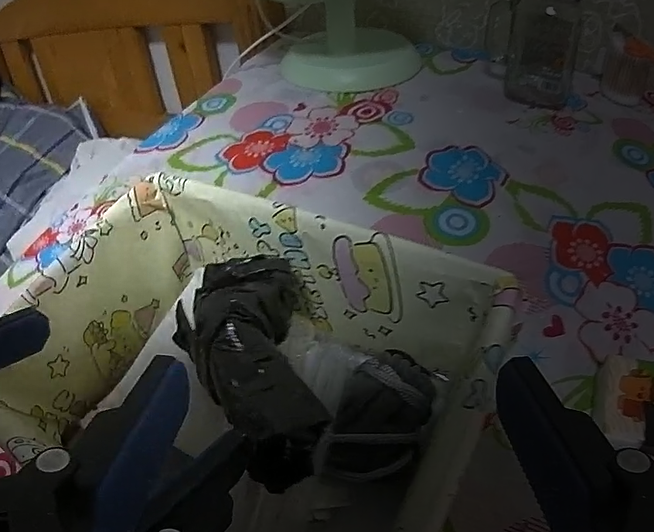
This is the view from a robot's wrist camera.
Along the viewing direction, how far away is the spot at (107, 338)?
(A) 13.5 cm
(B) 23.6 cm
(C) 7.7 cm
(B) 23.6 cm
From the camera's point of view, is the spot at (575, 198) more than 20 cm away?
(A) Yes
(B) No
(A) Yes
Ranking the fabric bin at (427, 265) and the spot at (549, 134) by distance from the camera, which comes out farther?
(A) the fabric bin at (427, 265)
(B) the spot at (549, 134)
(B) the spot at (549, 134)
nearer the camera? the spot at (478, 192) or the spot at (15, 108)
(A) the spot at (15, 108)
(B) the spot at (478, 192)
(B) the spot at (478, 192)
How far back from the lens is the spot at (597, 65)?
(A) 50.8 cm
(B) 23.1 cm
(A) 50.8 cm
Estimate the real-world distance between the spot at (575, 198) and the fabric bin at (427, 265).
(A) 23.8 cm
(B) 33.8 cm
(A) 23.8 cm
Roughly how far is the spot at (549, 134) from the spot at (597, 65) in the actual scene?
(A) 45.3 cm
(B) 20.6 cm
(B) 20.6 cm
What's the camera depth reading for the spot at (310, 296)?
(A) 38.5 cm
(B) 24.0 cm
(B) 24.0 cm
